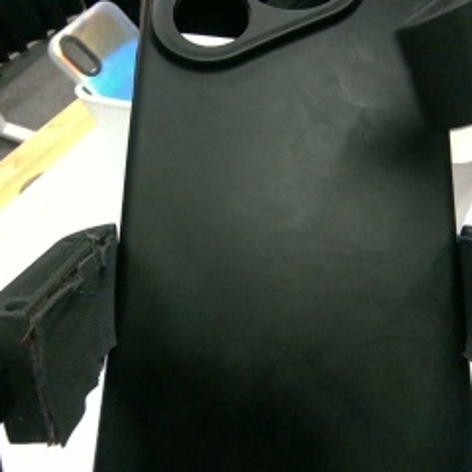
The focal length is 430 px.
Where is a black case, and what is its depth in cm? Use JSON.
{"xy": [288, 368], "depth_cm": 8.2}
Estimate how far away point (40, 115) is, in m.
1.764
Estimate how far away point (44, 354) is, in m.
0.062
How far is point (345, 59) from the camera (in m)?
0.091
